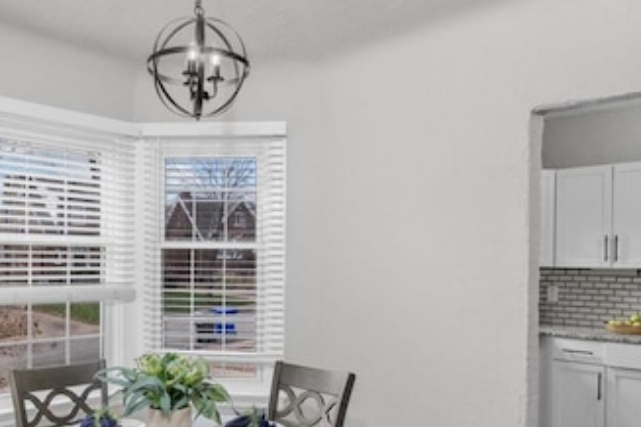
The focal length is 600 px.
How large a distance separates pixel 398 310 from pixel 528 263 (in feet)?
2.51

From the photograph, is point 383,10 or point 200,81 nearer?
point 200,81

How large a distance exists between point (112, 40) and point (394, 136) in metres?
1.70

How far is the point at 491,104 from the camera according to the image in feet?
10.4

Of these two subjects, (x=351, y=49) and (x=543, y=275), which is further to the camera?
(x=543, y=275)

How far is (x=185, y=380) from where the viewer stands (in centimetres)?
190

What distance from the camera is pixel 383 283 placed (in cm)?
350

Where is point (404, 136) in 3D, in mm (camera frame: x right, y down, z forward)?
(455, -419, 3477)

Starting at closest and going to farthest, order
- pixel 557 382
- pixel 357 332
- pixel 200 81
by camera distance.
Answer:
pixel 200 81, pixel 357 332, pixel 557 382

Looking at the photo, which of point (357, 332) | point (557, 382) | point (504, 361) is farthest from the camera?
point (557, 382)

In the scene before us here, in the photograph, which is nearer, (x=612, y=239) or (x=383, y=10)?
(x=383, y=10)

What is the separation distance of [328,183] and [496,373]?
148cm

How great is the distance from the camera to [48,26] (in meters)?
3.20

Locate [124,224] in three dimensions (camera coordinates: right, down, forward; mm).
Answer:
(-1242, 71, 3690)

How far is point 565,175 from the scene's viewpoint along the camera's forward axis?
16.4 ft

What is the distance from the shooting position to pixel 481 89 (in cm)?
321

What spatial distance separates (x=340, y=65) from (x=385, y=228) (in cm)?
104

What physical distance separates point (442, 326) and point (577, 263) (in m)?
2.14

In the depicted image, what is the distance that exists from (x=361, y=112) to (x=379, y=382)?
159 cm

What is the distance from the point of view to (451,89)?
3314mm

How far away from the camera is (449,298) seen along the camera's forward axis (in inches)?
127

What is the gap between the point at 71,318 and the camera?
11.3 feet

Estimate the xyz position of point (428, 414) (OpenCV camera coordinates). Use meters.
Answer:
(0.58, 1.10, 3.26)
